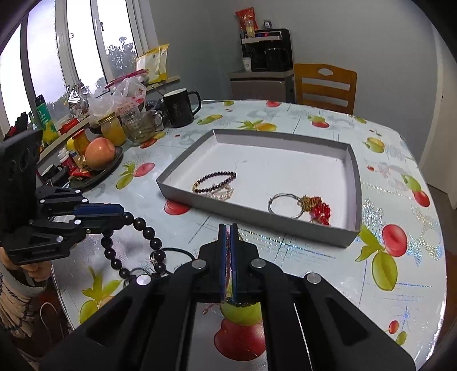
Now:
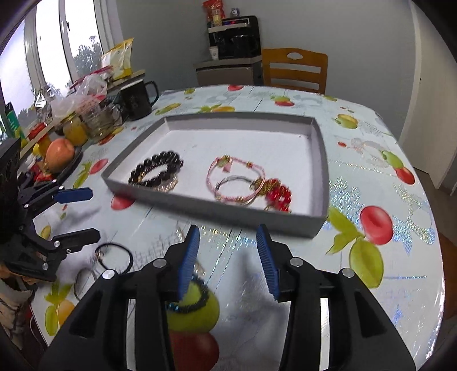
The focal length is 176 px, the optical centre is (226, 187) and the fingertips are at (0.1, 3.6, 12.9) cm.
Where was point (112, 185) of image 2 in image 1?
[166, 190]
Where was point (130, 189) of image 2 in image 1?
[186, 195]
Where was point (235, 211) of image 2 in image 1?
[285, 222]
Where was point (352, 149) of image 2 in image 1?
[379, 173]
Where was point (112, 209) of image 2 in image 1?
[167, 214]
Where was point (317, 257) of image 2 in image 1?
[348, 263]
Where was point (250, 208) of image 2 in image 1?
[298, 220]
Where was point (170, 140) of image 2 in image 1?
[219, 153]
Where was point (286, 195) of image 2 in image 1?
[326, 211]
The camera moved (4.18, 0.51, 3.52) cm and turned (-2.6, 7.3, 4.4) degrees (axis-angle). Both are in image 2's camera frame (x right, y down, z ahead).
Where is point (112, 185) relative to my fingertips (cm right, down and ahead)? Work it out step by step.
Match in image 1: (166, 190)
Lens distortion: too large to triangulate
Estimated depth ≈ 21.5 cm
Right of the camera ≈ -16.4 cm
Down from the camera ≈ -0.3 cm
From the fingertips = (right, down, depth) − fingertips = (-16.4, -0.3, 21.5) − (0.1, 3.6, 12.9) = (-16.5, -3.9, 8.6) cm
Would the fingertips close on that exact spot? no
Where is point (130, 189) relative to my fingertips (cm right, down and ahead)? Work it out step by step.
Match in image 1: (186, 195)
Lens distortion: too large to triangulate
Estimated depth ≈ 19.9 cm
Right of the camera ≈ -12.1 cm
Down from the camera ≈ 0.3 cm
From the fingertips = (right, down, depth) − fingertips = (-12.1, 0.3, 19.9) − (0.1, 3.6, 12.9) = (-12.2, -3.3, 7.0) cm
Would the fingertips close on that exact spot? no
